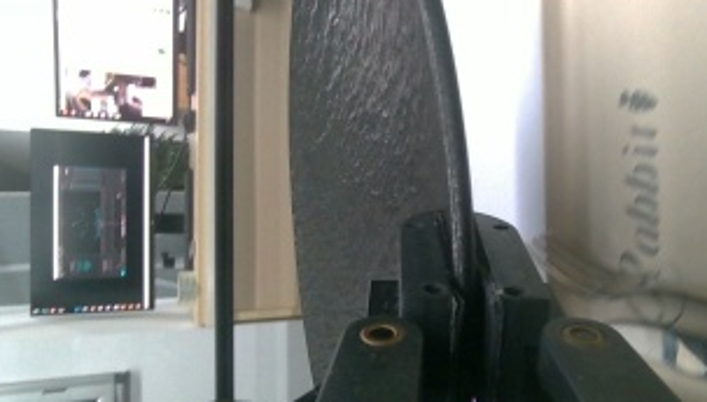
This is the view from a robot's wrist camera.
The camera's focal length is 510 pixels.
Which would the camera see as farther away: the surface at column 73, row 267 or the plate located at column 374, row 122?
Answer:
The surface at column 73, row 267.
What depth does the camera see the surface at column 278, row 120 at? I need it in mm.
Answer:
Roughly 1591 mm.
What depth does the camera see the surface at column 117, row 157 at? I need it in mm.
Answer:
Roughly 1765 mm.
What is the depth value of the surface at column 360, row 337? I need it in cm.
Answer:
Roughly 7.2 cm.
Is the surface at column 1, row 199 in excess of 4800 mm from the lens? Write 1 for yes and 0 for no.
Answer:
0
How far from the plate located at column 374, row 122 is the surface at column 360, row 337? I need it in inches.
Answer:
Roughly 4.2 in.
